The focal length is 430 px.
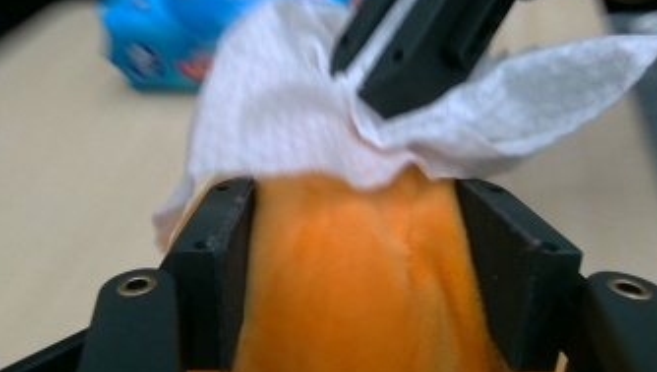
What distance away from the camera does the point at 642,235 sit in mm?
203

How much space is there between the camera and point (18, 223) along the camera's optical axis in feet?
0.899

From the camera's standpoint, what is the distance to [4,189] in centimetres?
30.1

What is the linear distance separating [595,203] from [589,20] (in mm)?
185

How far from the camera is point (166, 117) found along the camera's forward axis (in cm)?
32.8

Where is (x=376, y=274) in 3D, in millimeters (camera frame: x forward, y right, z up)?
(88, 10, -18)

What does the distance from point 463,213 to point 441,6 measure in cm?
6.3

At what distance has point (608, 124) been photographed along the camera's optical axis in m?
0.252

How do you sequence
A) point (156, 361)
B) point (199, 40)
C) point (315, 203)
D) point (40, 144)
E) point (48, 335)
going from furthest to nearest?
point (40, 144), point (199, 40), point (48, 335), point (315, 203), point (156, 361)

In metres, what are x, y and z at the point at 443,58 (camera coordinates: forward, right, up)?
(0.124, 0.033, 0.037)

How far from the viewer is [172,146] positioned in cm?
30.3

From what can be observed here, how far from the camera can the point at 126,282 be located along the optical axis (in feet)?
0.222

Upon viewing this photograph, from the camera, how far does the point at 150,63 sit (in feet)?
1.066

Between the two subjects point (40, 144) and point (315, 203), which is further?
point (40, 144)

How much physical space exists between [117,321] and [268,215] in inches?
1.72

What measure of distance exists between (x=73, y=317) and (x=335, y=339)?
7.70 inches

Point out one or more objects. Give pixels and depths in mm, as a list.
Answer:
- orange plush toy [353, 288]: 87 mm

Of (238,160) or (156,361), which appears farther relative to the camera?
(238,160)
